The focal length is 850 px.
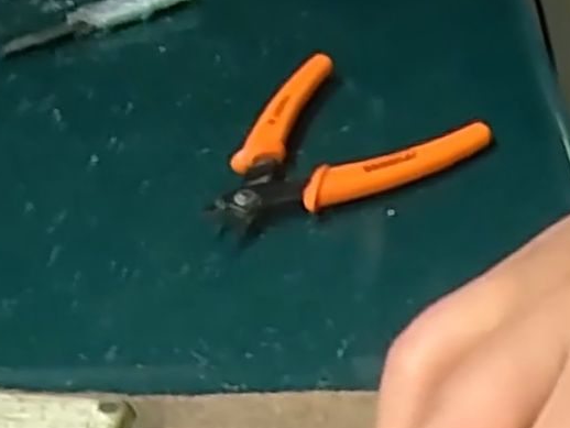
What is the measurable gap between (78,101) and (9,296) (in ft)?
0.425

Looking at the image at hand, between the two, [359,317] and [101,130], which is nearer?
[359,317]

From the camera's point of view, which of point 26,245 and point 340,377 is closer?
point 340,377

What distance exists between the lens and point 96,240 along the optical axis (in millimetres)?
331

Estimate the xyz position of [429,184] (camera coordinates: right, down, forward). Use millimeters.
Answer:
(58, -12, 340)

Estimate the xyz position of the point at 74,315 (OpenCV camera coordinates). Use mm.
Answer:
(-73, 35, 299)

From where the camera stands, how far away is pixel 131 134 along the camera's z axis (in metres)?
0.387

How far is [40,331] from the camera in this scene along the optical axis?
292mm

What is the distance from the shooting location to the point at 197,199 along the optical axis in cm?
34.6

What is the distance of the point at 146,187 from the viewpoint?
0.354m

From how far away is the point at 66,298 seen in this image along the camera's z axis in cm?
30.6

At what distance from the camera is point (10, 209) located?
34.6cm

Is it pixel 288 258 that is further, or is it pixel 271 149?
pixel 271 149

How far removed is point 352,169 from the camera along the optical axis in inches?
13.09

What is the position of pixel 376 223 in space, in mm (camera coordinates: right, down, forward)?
(35, 4, 325)

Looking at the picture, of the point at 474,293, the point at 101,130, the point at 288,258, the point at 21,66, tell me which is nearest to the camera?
the point at 474,293

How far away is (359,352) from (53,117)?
0.202 metres

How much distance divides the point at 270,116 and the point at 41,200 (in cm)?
10.1

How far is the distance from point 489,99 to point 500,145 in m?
0.038

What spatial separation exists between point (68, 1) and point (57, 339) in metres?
0.261

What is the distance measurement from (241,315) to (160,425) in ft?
0.169

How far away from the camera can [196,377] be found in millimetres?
270

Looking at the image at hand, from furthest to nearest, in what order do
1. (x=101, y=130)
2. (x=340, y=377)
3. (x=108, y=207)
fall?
1. (x=101, y=130)
2. (x=108, y=207)
3. (x=340, y=377)
